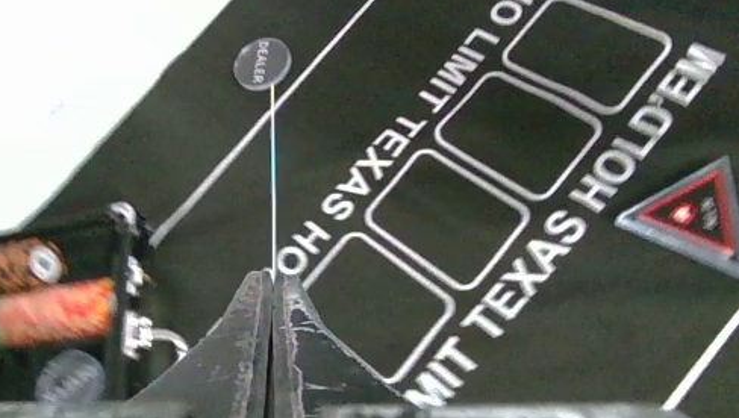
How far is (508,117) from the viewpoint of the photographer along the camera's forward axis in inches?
18.83

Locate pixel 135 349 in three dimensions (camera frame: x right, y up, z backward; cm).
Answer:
(-16.3, -9.7, -43.5)

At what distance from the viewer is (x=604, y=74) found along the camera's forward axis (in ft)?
1.56

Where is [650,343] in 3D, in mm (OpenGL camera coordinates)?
(160, -77, -398)

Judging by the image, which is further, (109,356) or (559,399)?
(109,356)

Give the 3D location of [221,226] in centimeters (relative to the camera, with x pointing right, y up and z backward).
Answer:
(-11.6, -1.4, -49.6)

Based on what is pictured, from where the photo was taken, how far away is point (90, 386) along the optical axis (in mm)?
444

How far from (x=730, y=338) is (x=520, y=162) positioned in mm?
160

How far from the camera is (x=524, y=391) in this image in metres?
0.40

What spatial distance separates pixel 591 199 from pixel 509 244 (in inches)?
2.33

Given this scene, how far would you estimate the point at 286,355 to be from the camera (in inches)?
3.67

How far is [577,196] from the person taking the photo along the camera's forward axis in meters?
0.44

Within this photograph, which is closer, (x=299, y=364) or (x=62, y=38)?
(x=299, y=364)

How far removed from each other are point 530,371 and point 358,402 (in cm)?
35.0

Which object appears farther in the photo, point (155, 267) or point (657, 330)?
point (155, 267)

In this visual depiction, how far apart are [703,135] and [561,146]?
0.08 m

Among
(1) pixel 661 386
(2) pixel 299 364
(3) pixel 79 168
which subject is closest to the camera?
(2) pixel 299 364

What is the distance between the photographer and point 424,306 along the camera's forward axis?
1.430ft

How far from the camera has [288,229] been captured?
0.48 m

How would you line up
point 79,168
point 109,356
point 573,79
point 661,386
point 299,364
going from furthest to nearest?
point 79,168 → point 573,79 → point 109,356 → point 661,386 → point 299,364

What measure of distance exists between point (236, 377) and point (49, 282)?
456mm

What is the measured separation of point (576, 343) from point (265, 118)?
0.939ft

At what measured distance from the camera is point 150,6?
0.62 meters
